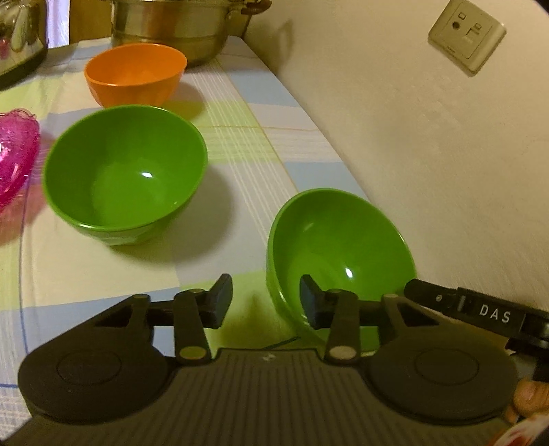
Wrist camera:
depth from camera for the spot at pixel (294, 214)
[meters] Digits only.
0.214
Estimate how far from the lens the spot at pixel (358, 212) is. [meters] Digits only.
0.236
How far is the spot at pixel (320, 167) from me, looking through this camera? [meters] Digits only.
0.375
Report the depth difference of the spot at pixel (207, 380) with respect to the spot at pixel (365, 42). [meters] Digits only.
-0.263
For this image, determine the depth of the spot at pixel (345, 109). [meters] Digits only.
0.387
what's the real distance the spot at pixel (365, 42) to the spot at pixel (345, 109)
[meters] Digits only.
0.125
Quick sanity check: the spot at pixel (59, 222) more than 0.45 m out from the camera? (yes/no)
no
